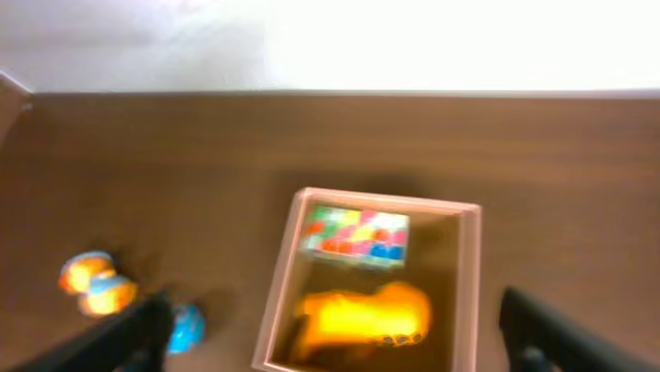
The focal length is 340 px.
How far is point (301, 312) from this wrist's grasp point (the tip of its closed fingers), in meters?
0.32

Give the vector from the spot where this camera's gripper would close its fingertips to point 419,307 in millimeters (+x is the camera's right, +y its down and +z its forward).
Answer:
(96, 92, 251)

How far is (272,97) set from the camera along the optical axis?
58.9 centimetres

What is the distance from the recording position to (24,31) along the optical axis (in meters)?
0.56

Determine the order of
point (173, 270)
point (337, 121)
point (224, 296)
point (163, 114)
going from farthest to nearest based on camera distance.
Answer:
1. point (163, 114)
2. point (337, 121)
3. point (173, 270)
4. point (224, 296)

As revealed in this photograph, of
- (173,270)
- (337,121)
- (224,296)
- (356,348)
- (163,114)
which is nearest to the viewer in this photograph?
(356,348)

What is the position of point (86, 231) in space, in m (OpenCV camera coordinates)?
(-0.397, 0.078, 0.547)

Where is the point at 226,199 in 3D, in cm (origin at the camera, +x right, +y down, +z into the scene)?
(-15.6, 2.4, 51.9)

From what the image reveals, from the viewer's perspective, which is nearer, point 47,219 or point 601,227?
point 601,227

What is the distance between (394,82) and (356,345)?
1.241 ft

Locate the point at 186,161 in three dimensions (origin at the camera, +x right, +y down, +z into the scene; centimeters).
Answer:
(-23.9, -3.9, 56.7)

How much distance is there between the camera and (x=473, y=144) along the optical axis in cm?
47.6

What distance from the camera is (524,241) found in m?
0.41

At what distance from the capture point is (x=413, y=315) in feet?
1.11

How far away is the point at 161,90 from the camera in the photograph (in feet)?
2.12

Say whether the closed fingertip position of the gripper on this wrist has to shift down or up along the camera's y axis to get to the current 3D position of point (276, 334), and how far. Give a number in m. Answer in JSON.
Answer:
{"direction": "down", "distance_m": 0.115}

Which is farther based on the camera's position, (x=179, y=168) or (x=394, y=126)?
(x=179, y=168)

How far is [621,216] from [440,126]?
0.801 ft

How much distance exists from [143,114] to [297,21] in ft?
1.23

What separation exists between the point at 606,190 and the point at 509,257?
5.98 inches

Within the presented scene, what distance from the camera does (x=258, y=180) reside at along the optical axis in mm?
523

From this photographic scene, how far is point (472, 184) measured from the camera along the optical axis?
0.45 meters

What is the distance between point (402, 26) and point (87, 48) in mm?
529

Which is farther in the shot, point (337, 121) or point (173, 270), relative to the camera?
point (337, 121)

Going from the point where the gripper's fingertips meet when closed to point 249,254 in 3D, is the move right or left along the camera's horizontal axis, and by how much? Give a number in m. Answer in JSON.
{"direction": "left", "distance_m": 0.110}

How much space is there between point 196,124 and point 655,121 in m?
0.69

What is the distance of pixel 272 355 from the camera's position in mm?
330
